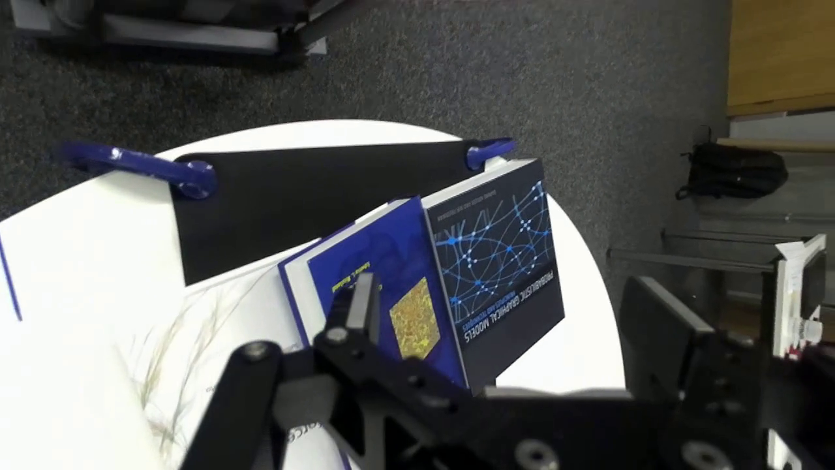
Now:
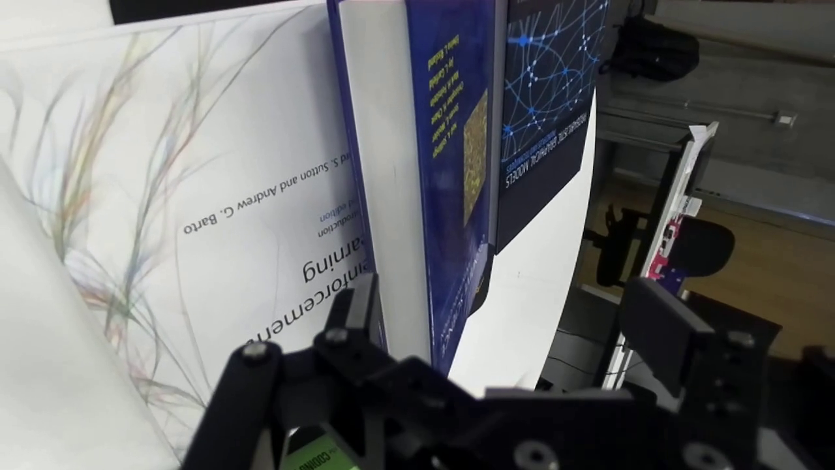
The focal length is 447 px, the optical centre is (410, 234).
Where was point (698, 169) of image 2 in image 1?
[811, 285]
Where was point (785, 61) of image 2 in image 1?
out of view
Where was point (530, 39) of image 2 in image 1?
[459, 238]
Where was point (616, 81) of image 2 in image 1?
[701, 204]
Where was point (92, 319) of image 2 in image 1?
[154, 440]
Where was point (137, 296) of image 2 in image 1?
[178, 429]
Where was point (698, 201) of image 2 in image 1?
[817, 324]
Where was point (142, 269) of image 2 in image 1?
[182, 413]
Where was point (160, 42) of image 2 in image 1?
[198, 298]
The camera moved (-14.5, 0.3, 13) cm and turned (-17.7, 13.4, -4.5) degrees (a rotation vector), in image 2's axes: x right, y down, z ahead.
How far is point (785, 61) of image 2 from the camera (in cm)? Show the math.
Same point in image 1: out of view, so can't triangulate
Estimated depth: about 267.4 cm
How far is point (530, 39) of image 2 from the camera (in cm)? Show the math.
Same point in image 1: (459, 238)
Lens distortion: small
Corrected for the turn = (459, 238) rotated by (17.7, -13.4, 4.5) degrees = (358, 95)
Parallax in x = 358 - 530 = -172 px
Pixels from centre = 358 - 410 = -52 px
Depth = (focal length * move right - pixels from centre * move ahead) / parallax = (447 * (-14.5) - (-52) * 13) / (-172) = (-6481.5 - (-676)) / (-172) = -5805.5 / (-172) = 33.8 cm
